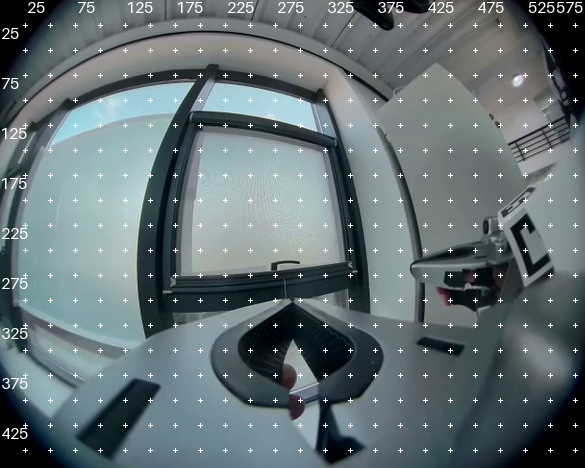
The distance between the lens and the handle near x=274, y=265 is 57.5 centimeters.
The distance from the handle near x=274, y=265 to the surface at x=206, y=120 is 75.2 centimeters.
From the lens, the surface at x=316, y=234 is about 67.1 centimeters away.
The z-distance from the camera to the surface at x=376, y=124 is 55.1 centimeters.
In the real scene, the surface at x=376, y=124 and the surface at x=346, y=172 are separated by 30.3 centimeters, point to point.
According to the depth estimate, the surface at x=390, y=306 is 46.1 centimeters from the camera.
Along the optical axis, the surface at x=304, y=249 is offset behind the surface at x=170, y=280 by 25.9 centimeters.
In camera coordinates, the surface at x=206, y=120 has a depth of 49.5 centimeters.
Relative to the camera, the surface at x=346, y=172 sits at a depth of 69.5 centimeters.
